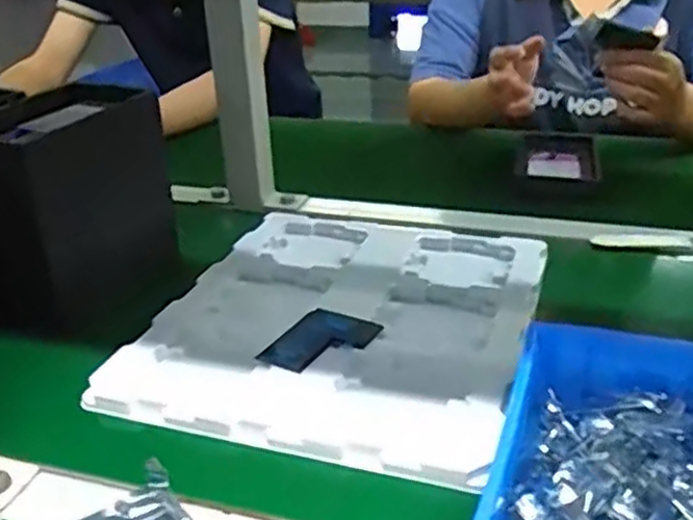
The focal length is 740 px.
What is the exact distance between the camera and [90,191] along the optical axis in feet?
2.11

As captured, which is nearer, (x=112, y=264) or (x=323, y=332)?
(x=323, y=332)

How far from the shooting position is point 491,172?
1.02m

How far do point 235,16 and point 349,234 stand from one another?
0.25 metres

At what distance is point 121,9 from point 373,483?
1182 mm

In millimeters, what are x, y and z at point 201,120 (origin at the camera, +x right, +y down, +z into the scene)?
(-220, -212, 1121)

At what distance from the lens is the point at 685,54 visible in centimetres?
104.8

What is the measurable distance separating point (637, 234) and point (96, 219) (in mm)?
507

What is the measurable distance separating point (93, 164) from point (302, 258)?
20.5cm

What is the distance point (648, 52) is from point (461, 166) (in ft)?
1.09

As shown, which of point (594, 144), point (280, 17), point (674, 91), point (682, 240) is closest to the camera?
point (682, 240)

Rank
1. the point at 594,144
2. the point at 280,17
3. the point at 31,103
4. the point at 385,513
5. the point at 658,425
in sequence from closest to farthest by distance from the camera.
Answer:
the point at 658,425
the point at 385,513
the point at 31,103
the point at 594,144
the point at 280,17

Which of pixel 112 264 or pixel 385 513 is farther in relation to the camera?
pixel 112 264

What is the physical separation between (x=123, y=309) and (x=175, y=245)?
0.286 ft

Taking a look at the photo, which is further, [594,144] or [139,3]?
[139,3]

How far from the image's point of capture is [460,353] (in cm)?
53.3

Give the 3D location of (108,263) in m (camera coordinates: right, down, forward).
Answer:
(-0.231, 0.004, 0.719)

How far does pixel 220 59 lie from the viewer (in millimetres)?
776

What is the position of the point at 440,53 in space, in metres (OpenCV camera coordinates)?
(0.143, -0.314, 1.124)

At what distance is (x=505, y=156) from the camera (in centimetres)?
102.4

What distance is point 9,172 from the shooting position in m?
0.57

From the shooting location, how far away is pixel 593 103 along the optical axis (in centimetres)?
107.7

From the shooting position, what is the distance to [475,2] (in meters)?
1.10
